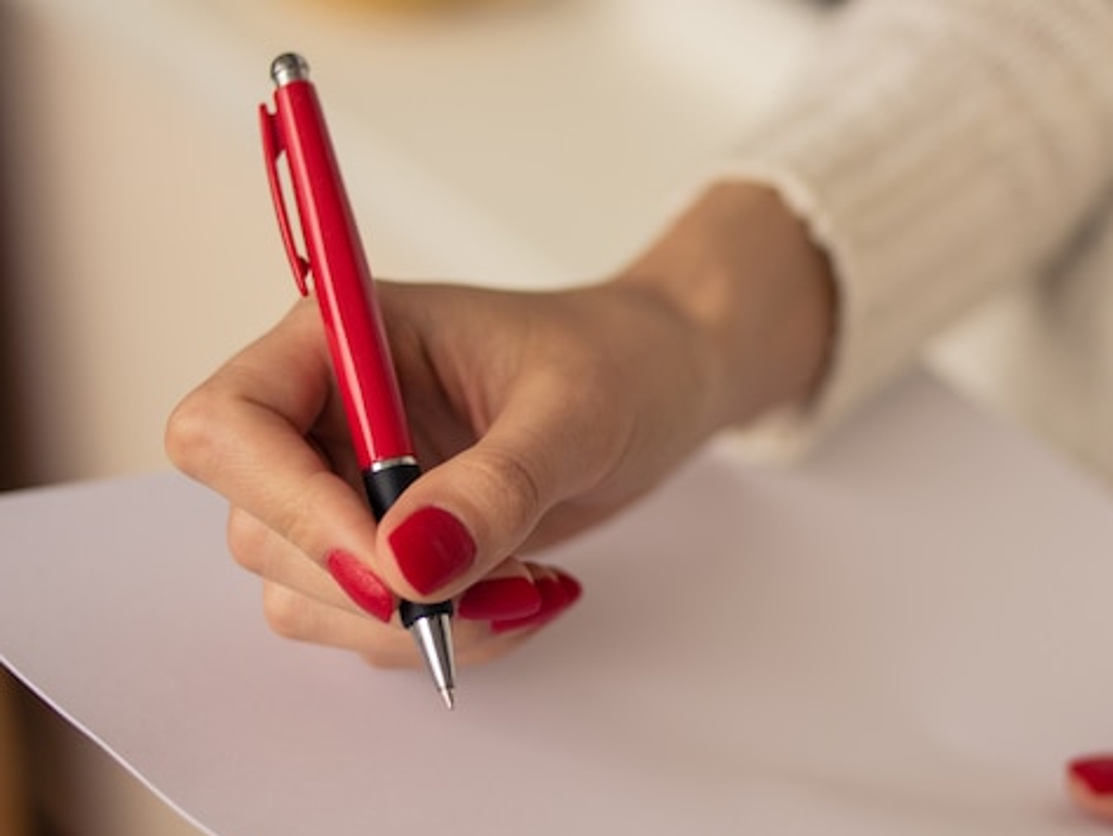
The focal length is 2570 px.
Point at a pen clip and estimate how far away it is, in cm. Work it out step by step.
Position in the image: (280, 198)
Edges: (261, 104), (304, 294)
Apparent span = sqrt((304 - 261)**2 + (294 - 104)**2) = 195 px
True span ~ 3.9 cm
Distance from the camera = focal length * true span / apparent span = 2570 * 3.9 / 195 = 51.4 cm
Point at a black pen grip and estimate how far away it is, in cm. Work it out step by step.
Position in the image: (386, 499)
Edges: (383, 463), (423, 616)
Apparent span = sqrt((423 - 383)**2 + (616 - 463)**2) = 158 px
True span ~ 3.1 cm
Distance from the camera = focal length * true span / apparent span = 2570 * 3.1 / 158 = 50.4 cm
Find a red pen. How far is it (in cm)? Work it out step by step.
Position in the image: (346, 318)
Edges: (275, 59), (449, 703)
Apparent span = sqrt((449 - 275)**2 + (703 - 59)**2) = 667 px
True span ~ 13.3 cm
Distance from the camera = focal length * true span / apparent span = 2570 * 13.3 / 667 = 51.2 cm
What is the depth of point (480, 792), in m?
0.53
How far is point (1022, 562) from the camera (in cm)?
66.2
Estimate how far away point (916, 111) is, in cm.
68.5
